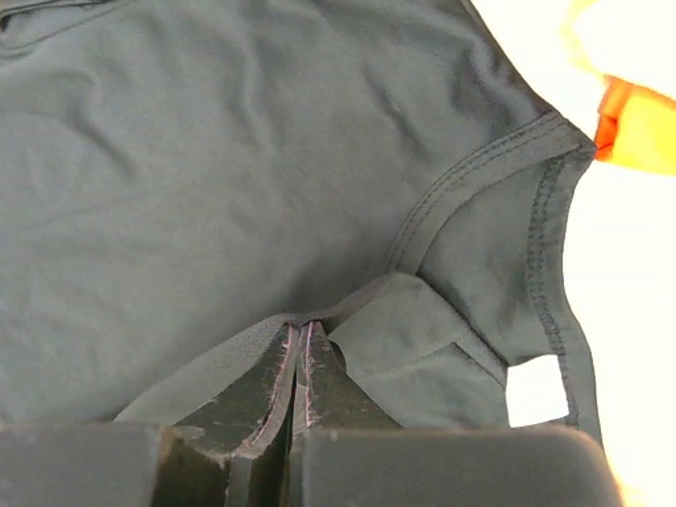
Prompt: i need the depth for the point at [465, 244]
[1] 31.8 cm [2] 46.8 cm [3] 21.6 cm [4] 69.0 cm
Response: [3] 21.6 cm

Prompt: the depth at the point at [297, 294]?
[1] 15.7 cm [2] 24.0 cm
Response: [2] 24.0 cm

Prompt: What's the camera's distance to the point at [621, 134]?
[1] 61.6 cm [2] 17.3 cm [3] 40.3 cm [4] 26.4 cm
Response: [2] 17.3 cm

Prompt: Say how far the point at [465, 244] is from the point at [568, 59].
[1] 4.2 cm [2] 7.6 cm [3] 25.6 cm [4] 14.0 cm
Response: [2] 7.6 cm

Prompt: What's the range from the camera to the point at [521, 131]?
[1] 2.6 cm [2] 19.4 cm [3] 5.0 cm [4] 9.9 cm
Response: [2] 19.4 cm

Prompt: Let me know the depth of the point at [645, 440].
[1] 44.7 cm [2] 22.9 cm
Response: [2] 22.9 cm

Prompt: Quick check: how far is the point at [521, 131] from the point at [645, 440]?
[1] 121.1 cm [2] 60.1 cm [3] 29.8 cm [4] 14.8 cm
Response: [4] 14.8 cm

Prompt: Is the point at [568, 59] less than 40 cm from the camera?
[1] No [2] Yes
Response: [2] Yes

